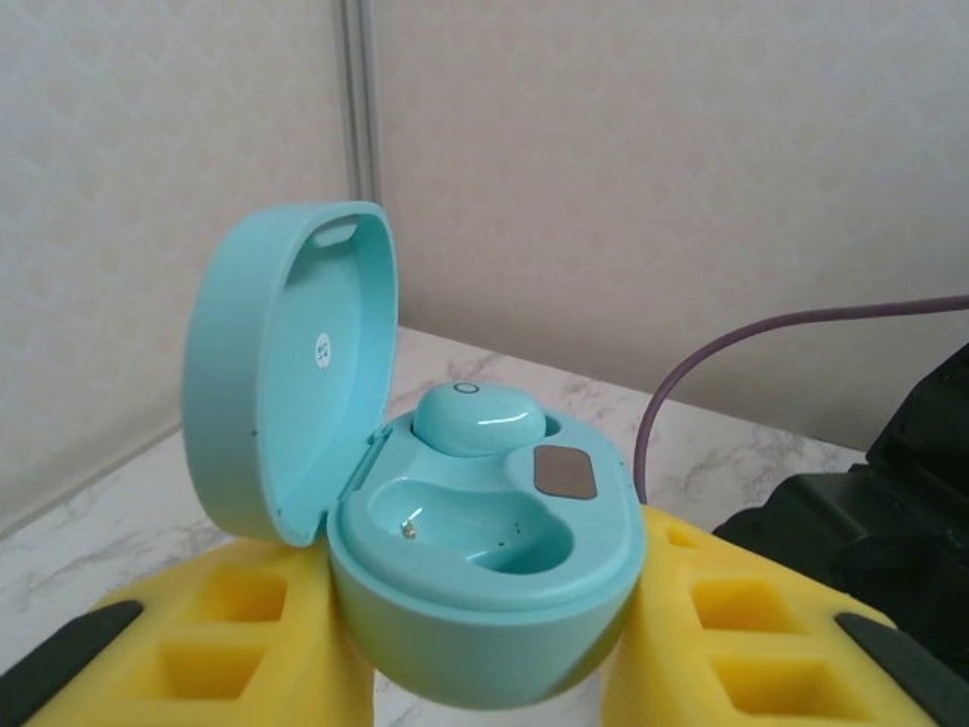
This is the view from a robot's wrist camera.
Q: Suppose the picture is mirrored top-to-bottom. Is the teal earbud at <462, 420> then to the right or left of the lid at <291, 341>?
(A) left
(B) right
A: B
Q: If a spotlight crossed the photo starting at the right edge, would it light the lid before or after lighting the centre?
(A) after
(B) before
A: A
